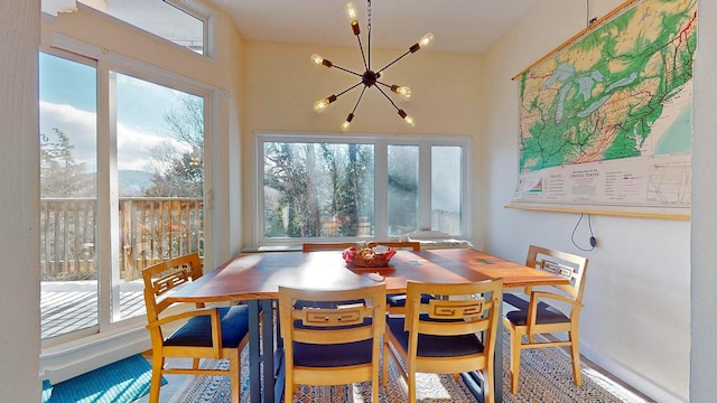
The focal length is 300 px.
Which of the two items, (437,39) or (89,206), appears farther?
(437,39)

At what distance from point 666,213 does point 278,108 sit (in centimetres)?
325

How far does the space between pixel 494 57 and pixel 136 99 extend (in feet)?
11.6

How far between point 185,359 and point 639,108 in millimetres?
3464

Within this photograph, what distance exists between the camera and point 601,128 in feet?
6.64

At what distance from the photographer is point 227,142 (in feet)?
9.28

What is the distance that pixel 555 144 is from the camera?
2.41 m

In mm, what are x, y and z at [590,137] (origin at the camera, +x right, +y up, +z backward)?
(1643, 455, -2098)

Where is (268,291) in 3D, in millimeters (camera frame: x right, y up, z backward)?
(-434, -434, -1429)

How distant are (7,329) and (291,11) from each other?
3.06 meters

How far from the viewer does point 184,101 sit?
2.64 meters

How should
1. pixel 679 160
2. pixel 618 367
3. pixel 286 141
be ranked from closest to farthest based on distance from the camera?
pixel 679 160 < pixel 618 367 < pixel 286 141

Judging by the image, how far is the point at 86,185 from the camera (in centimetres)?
211

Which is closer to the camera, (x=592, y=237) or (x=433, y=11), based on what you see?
(x=592, y=237)

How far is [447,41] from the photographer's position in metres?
3.27

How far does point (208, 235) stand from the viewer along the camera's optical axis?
278 centimetres

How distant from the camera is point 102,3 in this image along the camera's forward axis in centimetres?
210

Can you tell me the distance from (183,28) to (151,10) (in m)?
0.24

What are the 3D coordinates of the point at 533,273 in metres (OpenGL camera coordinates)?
(1.02, -0.42, -1.72)

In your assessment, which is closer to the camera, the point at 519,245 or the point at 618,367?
the point at 618,367

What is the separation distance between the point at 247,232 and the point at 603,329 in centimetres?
324

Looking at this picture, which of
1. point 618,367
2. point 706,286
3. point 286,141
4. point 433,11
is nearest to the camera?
point 706,286

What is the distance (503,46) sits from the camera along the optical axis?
3145 millimetres
